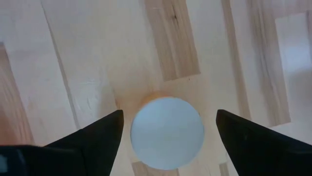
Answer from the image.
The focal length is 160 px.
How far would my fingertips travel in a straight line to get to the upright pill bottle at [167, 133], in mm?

Around 17 millimetres.

